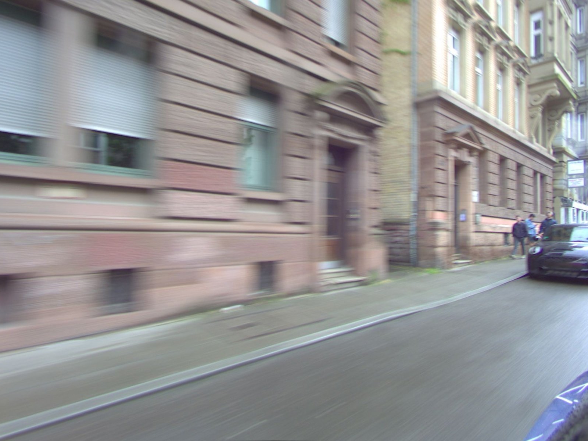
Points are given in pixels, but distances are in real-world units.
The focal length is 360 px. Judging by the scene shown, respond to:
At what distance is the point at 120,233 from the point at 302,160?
3627 millimetres

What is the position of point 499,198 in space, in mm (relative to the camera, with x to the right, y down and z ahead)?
(7789, -822, 14304)

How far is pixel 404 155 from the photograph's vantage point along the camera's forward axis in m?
11.7

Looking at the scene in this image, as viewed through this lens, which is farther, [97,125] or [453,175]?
[453,175]

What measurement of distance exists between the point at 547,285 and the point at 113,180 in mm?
9394

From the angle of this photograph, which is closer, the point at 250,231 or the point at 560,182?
the point at 250,231

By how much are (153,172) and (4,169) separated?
187 cm

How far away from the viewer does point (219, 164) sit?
19.0 ft

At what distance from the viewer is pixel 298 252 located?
269 inches

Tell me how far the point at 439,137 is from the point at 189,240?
337 inches

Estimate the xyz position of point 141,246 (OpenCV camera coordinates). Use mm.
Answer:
(-2052, 334, 4805)

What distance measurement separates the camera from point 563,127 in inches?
880

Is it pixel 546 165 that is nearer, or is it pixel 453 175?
pixel 453 175

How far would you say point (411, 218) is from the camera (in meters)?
11.4

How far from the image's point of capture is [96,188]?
182 inches

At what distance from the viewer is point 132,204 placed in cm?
487

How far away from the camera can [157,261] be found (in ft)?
16.3

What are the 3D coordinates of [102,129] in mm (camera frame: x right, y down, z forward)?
(-2656, -1211, 4906)

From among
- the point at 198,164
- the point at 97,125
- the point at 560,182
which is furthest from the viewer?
the point at 560,182

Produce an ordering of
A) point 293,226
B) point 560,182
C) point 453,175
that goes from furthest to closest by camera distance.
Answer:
point 560,182 > point 453,175 > point 293,226

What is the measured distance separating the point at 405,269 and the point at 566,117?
19.1m

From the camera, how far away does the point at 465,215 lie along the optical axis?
1251 centimetres

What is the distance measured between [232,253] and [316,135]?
113 inches
